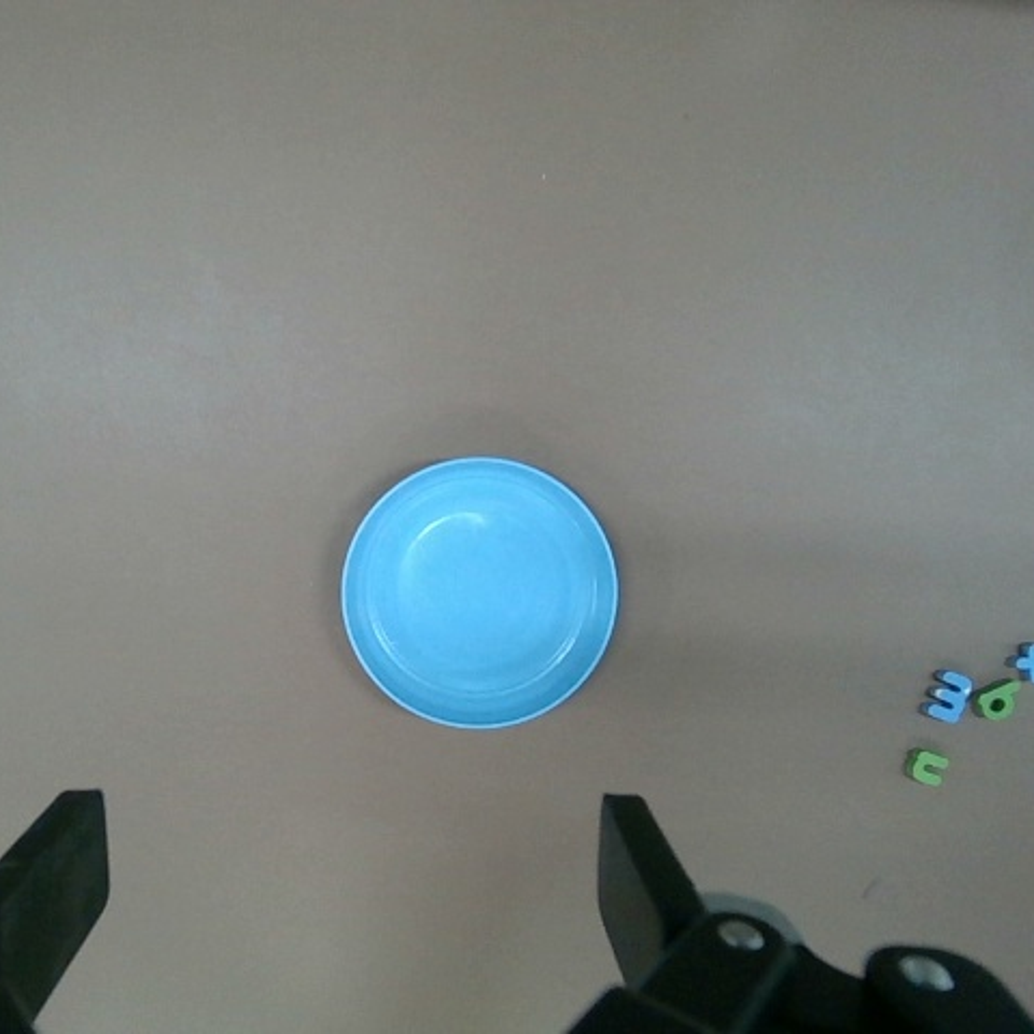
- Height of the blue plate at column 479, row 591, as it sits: 2.1 cm
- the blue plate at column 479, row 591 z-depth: 62.7 cm
